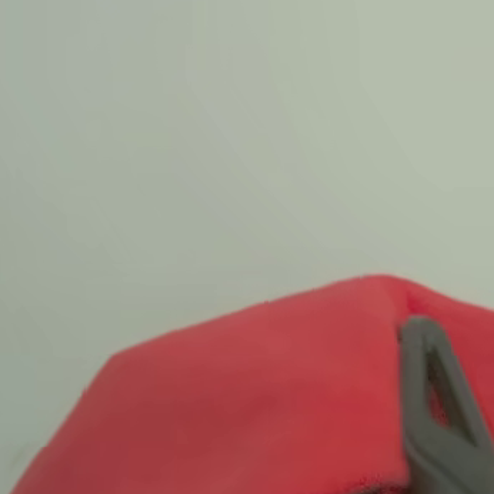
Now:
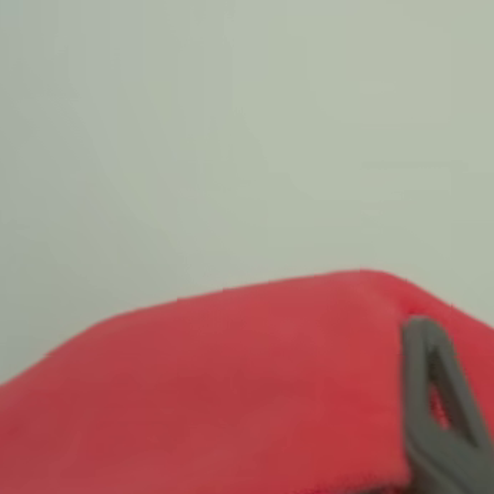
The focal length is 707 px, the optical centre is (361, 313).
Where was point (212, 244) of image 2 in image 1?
[424, 232]
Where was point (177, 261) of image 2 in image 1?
[391, 246]
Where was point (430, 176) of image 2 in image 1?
out of view
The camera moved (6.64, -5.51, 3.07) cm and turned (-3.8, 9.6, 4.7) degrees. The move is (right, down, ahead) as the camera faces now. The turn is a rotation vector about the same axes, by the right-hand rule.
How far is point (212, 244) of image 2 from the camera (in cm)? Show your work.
Same point in image 1: (424, 232)
Lens distortion: small
Corrected for the turn = (424, 232) rotated by (3.8, -9.6, -4.7) degrees = (297, 184)
Parallax in x = 297 - 212 = 85 px
Pixels from centre = 297 - 361 = -64 px
Depth = (focal length * move right - pixels from centre * move ahead) / parallax = (707 * 6.64 - (-64) * 3.07) / 85 = (4694.48 - (-196.48)) / 85 = 4890.96 / 85 = 57.5 cm
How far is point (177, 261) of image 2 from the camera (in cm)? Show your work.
Same point in image 1: (391, 246)
Lens distortion: small
Corrected for the turn = (391, 246) rotated by (3.8, -9.6, -4.7) degrees = (264, 200)
Parallax in x = 264 - 177 = 87 px
Pixels from centre = 264 - 361 = -97 px
Depth = (focal length * move right - pixels from centre * move ahead) / parallax = (707 * 6.64 - (-97) * 3.07) / 87 = (4694.48 - (-297.79)) / 87 = 4992.27 / 87 = 57.4 cm
